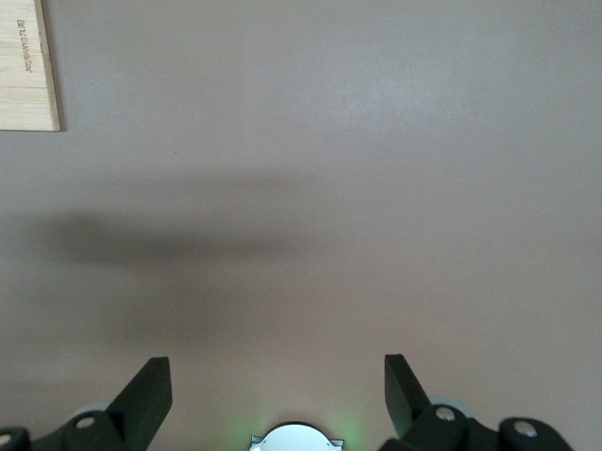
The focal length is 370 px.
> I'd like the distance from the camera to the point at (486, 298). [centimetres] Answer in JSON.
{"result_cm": 62.2}
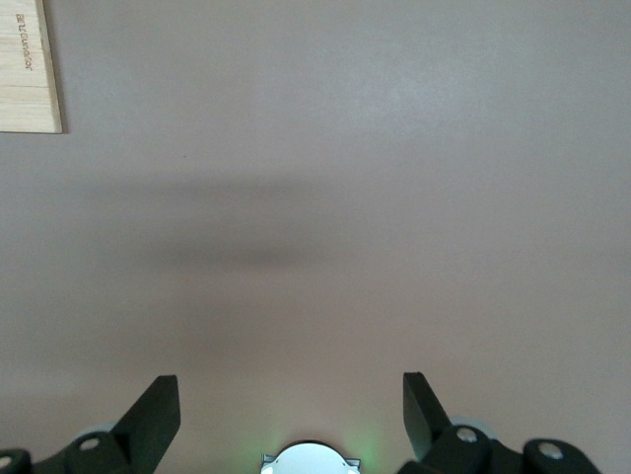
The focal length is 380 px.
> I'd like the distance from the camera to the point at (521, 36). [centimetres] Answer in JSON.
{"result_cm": 51.1}
